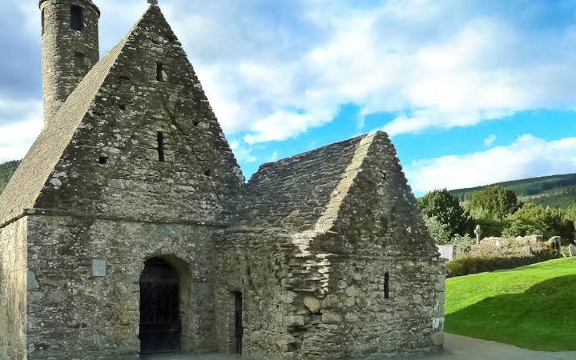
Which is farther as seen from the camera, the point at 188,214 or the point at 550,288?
the point at 550,288

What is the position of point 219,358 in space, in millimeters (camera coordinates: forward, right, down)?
(14419, -1707, 4478)

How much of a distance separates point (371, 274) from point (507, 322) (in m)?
8.73

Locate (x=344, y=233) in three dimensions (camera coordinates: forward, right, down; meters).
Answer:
(13.25, 1.33, 1.24)

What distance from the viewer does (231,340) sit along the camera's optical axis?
1508cm

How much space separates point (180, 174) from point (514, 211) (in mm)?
67945

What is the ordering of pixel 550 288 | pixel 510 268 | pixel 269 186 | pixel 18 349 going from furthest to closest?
pixel 510 268
pixel 550 288
pixel 269 186
pixel 18 349

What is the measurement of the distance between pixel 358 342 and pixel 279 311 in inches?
77.6

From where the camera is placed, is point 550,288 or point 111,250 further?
point 550,288

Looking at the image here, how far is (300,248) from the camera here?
12848 mm

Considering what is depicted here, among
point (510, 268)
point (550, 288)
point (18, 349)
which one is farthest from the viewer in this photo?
point (510, 268)

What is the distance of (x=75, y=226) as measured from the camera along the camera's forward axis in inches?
546

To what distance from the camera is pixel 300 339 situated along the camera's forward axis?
12651 mm

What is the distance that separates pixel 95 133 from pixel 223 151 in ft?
12.4

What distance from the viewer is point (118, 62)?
15533 millimetres

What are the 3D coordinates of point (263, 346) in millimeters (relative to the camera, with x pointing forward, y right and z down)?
(13568, -585, 3941)

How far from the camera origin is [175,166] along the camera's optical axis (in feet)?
51.9

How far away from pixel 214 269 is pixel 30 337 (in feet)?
15.6

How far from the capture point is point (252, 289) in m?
14.0

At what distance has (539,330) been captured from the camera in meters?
17.9

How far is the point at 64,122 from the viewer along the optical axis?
695 inches

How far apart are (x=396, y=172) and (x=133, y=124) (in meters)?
7.17

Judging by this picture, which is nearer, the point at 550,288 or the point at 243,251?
the point at 243,251
